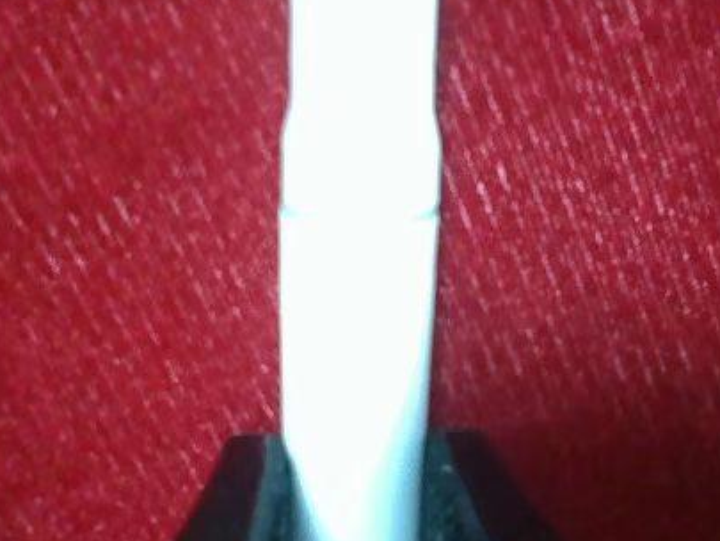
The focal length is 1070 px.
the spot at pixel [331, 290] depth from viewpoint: 4.3 in
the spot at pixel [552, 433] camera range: 5.1 in
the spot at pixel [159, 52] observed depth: 4.4 in
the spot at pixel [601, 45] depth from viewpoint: 4.5 in
